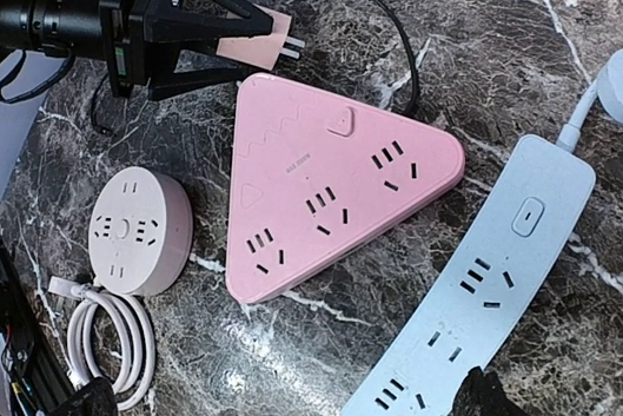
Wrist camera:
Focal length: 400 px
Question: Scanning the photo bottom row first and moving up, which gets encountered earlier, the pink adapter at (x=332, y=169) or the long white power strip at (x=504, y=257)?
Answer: the long white power strip

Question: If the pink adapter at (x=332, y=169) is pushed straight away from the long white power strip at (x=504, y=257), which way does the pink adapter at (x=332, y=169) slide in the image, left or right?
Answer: left

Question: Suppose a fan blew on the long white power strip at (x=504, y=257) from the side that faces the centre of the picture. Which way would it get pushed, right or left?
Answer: right

